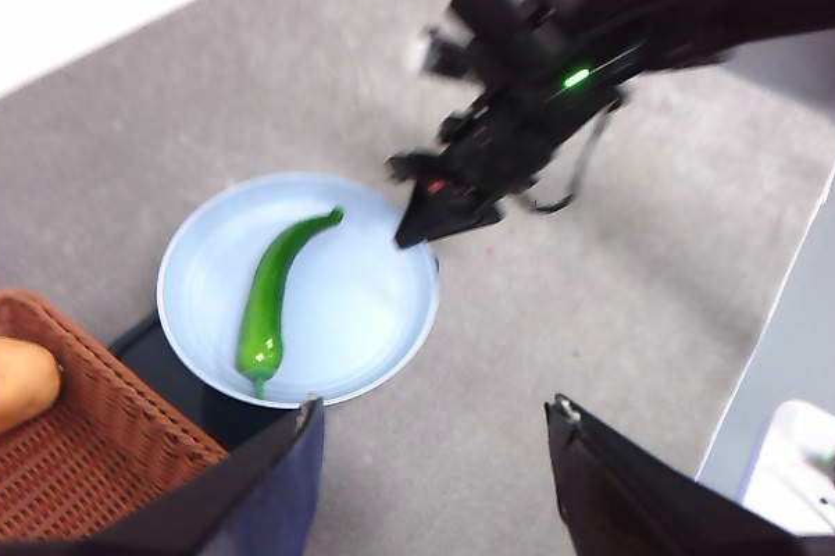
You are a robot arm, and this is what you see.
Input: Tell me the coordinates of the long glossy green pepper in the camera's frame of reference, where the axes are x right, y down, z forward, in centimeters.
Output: (-13.4, 4.6, 47.3)
